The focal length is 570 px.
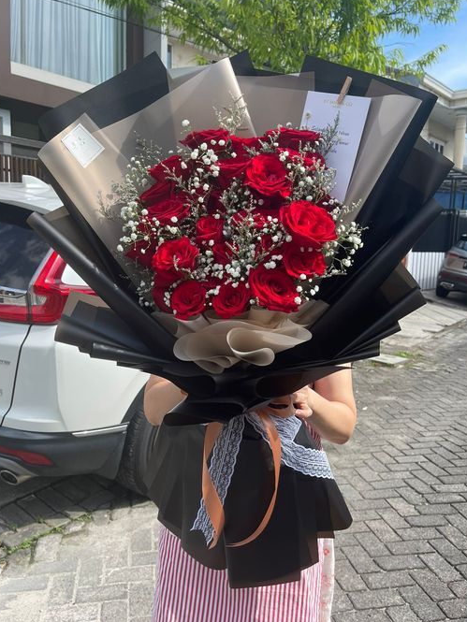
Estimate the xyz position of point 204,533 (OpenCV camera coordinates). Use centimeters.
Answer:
(-7, 56, 143)

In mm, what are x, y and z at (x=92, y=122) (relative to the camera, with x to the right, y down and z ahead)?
(-331, -440, 1330)

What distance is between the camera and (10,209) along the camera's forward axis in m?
3.04

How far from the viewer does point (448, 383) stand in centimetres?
710

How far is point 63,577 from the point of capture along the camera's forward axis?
9.37 feet

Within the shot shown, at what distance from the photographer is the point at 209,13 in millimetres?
7045

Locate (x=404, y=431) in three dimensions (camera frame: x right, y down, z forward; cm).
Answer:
(158, 111, 522)

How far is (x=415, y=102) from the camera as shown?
4.05 ft

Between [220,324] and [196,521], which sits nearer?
[220,324]

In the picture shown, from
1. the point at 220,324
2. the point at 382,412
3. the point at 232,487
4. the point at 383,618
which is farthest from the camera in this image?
the point at 382,412

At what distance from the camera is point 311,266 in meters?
1.17

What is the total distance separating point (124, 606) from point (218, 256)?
2144 millimetres

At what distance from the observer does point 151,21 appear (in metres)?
7.68

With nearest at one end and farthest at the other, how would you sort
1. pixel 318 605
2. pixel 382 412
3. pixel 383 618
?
1. pixel 318 605
2. pixel 383 618
3. pixel 382 412

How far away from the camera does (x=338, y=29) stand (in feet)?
20.2

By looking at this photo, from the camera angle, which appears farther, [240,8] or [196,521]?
[240,8]

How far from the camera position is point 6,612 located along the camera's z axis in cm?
259

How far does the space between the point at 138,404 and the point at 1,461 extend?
769 mm

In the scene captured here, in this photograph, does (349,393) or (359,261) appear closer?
(359,261)

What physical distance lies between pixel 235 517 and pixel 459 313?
12.7m

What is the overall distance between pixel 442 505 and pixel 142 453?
2032 millimetres

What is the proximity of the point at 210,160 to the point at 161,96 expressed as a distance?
1.02ft

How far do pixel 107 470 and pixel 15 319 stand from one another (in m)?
0.97
